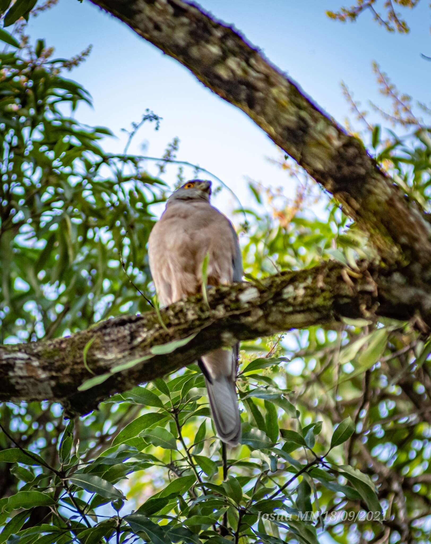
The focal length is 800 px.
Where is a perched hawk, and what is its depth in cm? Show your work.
Position in the image: (185, 279)
Edge pixels: (183, 186), (231, 445)
Size in pixels = sqrt((231 - 183)**2 + (445 - 186)**2) = 263 px
Physical size ~ 35.5 cm
Depth = focal length * physical size / size in pixels = 800 * 35.5 / 263 = 108.0 cm
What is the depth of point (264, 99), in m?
0.773
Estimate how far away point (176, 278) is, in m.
1.080
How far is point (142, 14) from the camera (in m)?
0.800
